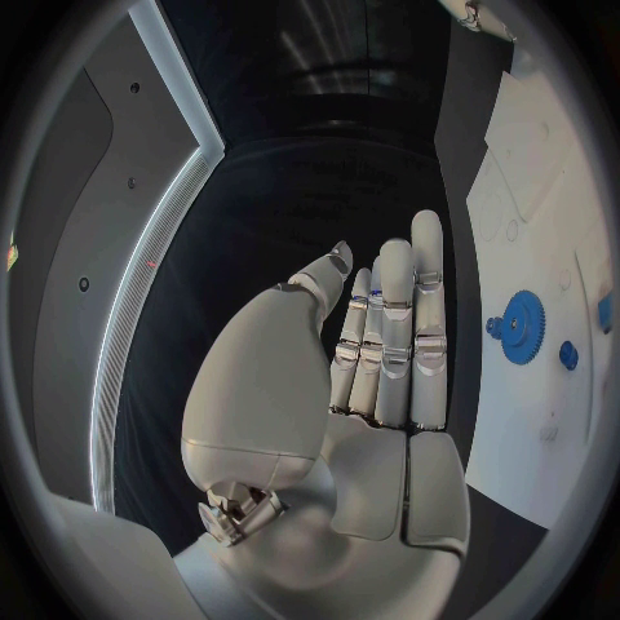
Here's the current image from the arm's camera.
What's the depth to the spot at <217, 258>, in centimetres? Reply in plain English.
The distance between the lens and the spot at <217, 258> is 88.1 cm.

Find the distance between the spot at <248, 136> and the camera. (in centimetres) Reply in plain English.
The camera sees the spot at <248, 136> at a depth of 120.0 cm.

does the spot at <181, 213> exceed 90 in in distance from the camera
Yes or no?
No

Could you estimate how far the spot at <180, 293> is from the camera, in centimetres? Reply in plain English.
The distance from the camera to the spot at <180, 293> is 89.0 cm.

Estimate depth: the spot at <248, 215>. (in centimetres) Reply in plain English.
From the viewpoint of this photo, the spot at <248, 215> is 91.5 cm away.

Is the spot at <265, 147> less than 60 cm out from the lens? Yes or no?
No

